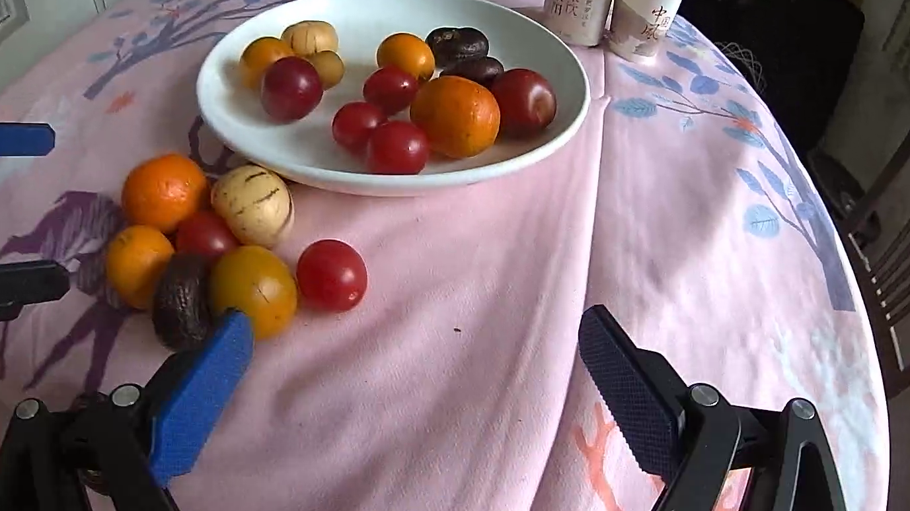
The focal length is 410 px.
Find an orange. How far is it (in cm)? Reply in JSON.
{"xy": [456, 110], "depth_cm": 19.4}
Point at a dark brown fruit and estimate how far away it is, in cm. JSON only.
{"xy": [181, 313], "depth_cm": 12.6}
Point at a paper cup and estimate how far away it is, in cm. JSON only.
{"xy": [647, 0], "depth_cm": 29.1}
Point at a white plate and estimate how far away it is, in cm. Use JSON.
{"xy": [302, 149], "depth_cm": 22.1}
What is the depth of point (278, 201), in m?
0.17
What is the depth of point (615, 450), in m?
0.12
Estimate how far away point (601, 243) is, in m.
0.19
